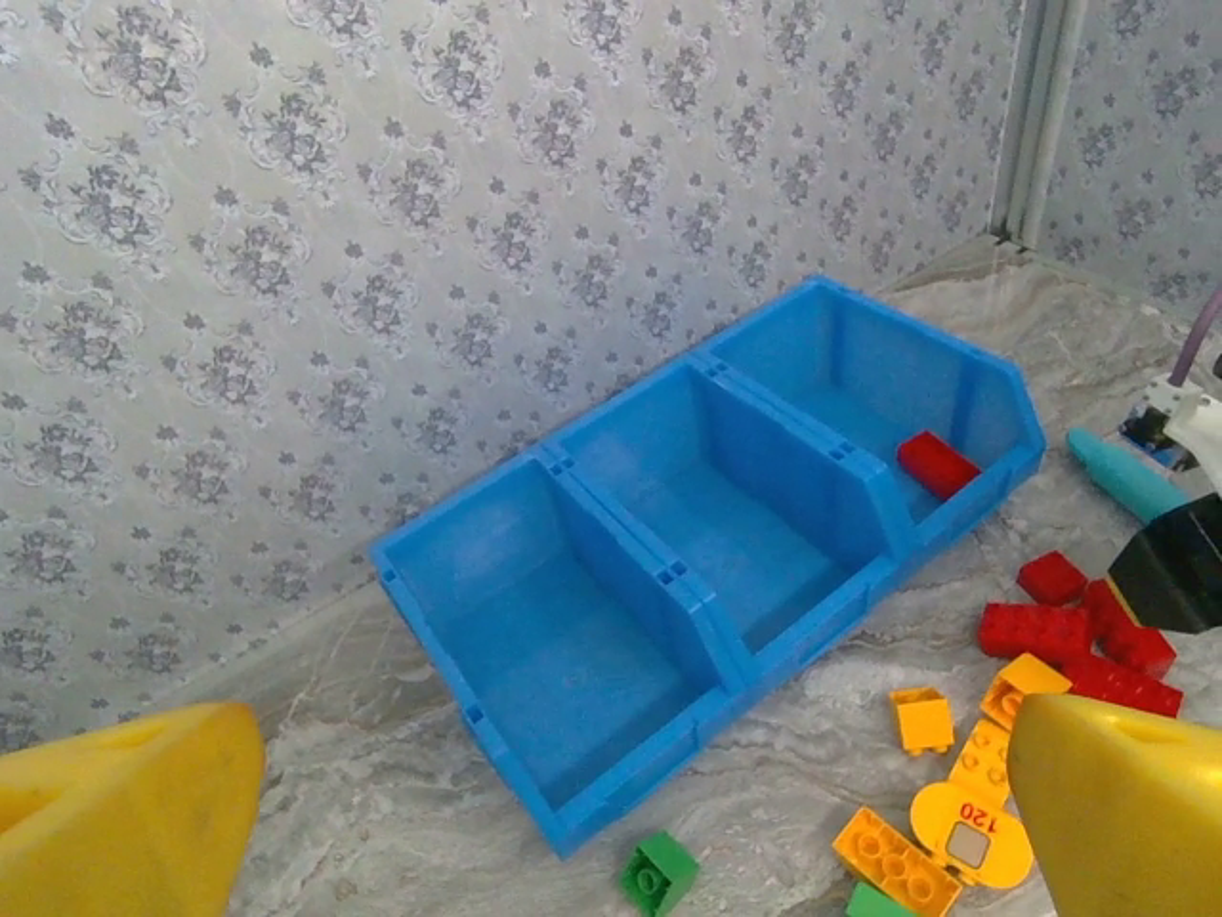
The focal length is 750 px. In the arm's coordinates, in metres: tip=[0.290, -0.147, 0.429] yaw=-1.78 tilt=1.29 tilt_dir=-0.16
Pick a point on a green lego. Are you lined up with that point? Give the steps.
Green lego: pixel (659, 874)
Spot straight below the gripper: below the picture
Gap right in the picture: about -0.054 m
Gap up in the picture: about 0.117 m
Picture right, in the arm's axes = (cos(yaw), sin(yaw)) = (cos(-1.78), sin(-1.78)) = (-0.208, -0.978)
Picture up, in the arm's axes = (-sin(yaw), cos(yaw)) = (0.978, -0.208)
Move = gap right * picture right + gap up * picture up = -0.054 * (-0.208, -0.978) + 0.117 * (0.978, -0.208) = (0.126, 0.028) m
New position = tip + move = (0.290, -0.147) + (0.126, 0.028) = (0.416, -0.119) m
Length of the move = sqrt(0.126^2 + 0.028^2) = 0.129 m
Lined up (within 0.02 m)? 0.129 >= 0.02, so no
